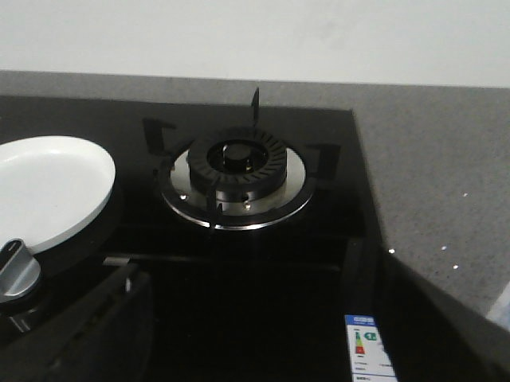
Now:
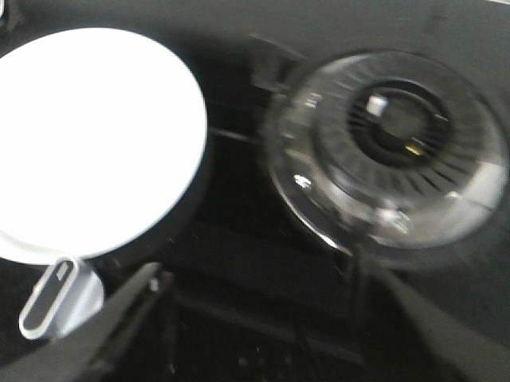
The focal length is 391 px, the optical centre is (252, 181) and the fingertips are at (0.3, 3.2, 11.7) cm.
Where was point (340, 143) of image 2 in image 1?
[203, 166]
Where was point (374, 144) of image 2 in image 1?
[223, 168]
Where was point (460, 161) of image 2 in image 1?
[273, 166]
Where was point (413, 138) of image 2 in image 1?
[245, 160]
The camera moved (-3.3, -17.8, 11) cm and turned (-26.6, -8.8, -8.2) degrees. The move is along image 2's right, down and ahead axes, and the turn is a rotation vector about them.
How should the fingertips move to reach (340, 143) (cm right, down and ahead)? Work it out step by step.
Same point in image 1: (203, 166)
Lens distortion: small
Without the rotation = (203, 166) rotated by (26.6, 8.8, 8.2) degrees = (279, -36)
Disparity in y = -36 − 143 = -179 px
Pixels from centre = -36 − 181 = -217 px
Depth = (focal length × move down − pixels from centre × move ahead) ÷ disparity = (391 × (-17.8) − (-217) × 11) ÷ (-179) = (-6959.8 − (-2387)) ÷ (-179) = -4572.8 ÷ (-179) = 25.5 cm
Right of the camera = (x − centre x) × depth ÷ focal length = (340 − 252) × 25.5 ÷ 391 = 5.7 cm
Down from the camera = (y − centre y) × depth ÷ focal length = (143 − 181) × 25.5 ÷ 391 = -2.5 cm
Offset = (right, down, depth) − fingertips = (5.7, -2.5, 25.5) − (0.3, 3.2, 11.7) = (5.4, -5.7, 13.8) cm
Between the fingers? no
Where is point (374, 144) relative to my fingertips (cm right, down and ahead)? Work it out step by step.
Same point in image 1: (223, 168)
Lens distortion: small
Without the rotation = (223, 168) rotated by (26.6, 8.8, 8.2) degrees = (301, -31)
Disparity in y = -31 − 144 = -175 px
Pixels from centre = -31 − 181 = -212 px
Depth = (focal length × move down − pixels from centre × move ahead) ÷ disparity = (391 × (-17.8) − (-212) × 11) ÷ (-175) = (-6959.8 − (-2332)) ÷ (-175) = -4627.8 ÷ (-175) = 26.4 cm
Right of the camera = (x − centre x) × depth ÷ focal length = (374 − 252) × 26.4 ÷ 391 = 8.2 cm
Down from the camera = (y − centre y) × depth ÷ focal length = (144 − 181) × 26.4 ÷ 391 = -2.5 cm
Offset = (right, down, depth) − fingertips = (8.2, -2.5, 26.4) − (0.3, 3.2, 11.7) = (7.9, -5.7, 14.7) cm
Between the fingers? no
